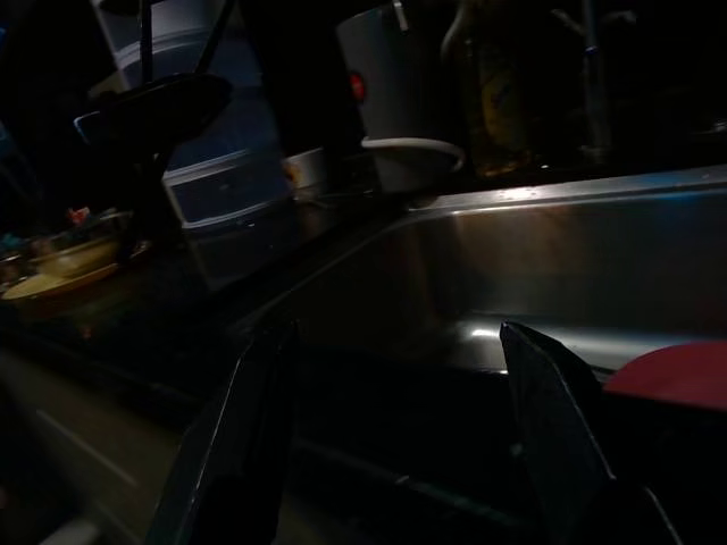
Can you see whether the point at (395, 223) or the point at (599, 142) is farther from the camera?
Answer:
The point at (395, 223)
depth from camera for the point at (231, 206)
Roughly is fine. Don't use digits.
Answer:
Thirty-two inches
Tell me how far it is between the point at (231, 206) and the point at (599, 142). Roughly is fine. Don't use digits.
Answer:
Twenty-two inches
whats closer to the camera the point at (315, 172) or the point at (157, 307)
Answer:
The point at (157, 307)
Work out how far the point at (604, 147) is from the camera's viewpoint. Roughly is fine. Don't use digits.
Answer:
Twenty inches
Estimate depth: the point at (44, 252). Roughly is fine. Don't use digits.
Answer:
Twenty-seven inches
